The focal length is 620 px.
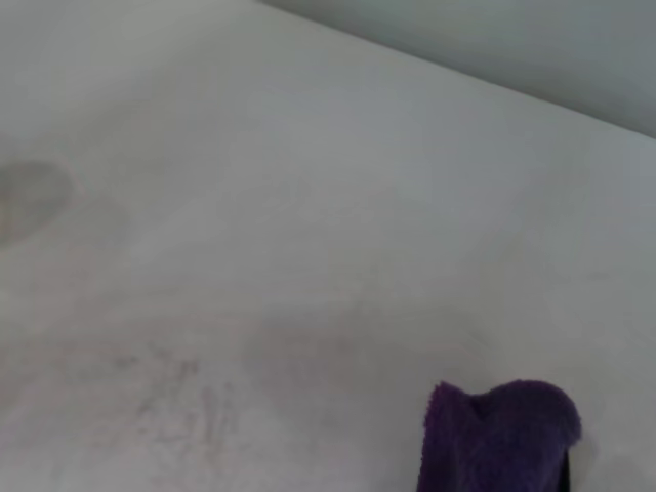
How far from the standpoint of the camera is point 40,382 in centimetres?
29.7

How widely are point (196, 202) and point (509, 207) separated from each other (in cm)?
18.1

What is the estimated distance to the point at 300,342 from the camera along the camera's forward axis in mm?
300

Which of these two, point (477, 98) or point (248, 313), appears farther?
point (477, 98)

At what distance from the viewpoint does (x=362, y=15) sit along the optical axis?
1.524ft

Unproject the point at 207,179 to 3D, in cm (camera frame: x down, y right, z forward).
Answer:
(-4.1, -7.8, 38.0)

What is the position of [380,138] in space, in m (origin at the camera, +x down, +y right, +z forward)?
(-0.068, 0.029, 0.389)

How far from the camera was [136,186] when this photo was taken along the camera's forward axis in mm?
381

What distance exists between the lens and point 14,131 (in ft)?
1.372

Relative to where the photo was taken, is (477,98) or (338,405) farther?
(477,98)

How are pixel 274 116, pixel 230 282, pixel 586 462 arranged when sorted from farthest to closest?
1. pixel 274 116
2. pixel 230 282
3. pixel 586 462

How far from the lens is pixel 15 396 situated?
0.294 m

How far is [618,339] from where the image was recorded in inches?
11.38

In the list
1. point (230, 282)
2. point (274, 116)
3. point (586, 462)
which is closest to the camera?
point (586, 462)

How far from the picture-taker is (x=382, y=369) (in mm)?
287

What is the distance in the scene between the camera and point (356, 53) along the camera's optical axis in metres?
0.452

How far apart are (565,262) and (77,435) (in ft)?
0.812

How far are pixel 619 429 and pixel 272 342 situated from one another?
15.8cm

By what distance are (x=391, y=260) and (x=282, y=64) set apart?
0.657ft

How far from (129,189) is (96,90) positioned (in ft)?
0.383

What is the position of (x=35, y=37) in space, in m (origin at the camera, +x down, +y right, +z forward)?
(-0.169, -0.241, 0.503)

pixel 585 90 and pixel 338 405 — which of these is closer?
pixel 338 405

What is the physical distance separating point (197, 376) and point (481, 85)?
0.862ft
